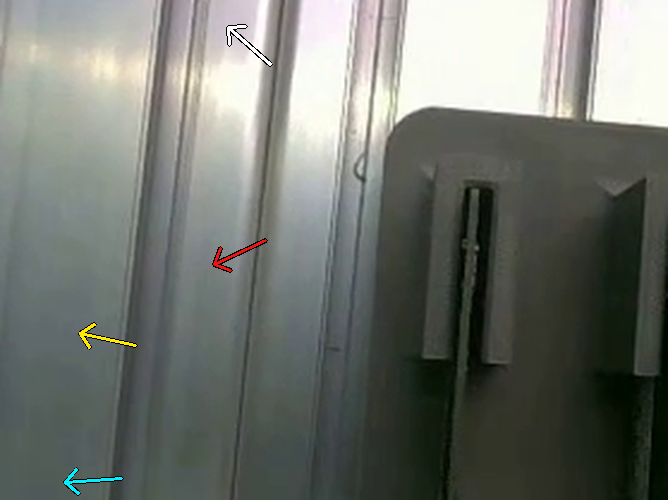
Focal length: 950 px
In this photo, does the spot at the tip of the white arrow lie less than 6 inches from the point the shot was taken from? Nope.
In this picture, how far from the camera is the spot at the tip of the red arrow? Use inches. 7.6
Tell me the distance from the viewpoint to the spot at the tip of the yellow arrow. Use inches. 7.5
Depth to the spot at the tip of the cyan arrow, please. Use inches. 7.4
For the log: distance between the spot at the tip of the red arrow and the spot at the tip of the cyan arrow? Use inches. 2.1
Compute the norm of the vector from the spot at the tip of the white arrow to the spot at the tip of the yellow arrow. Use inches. 2.7
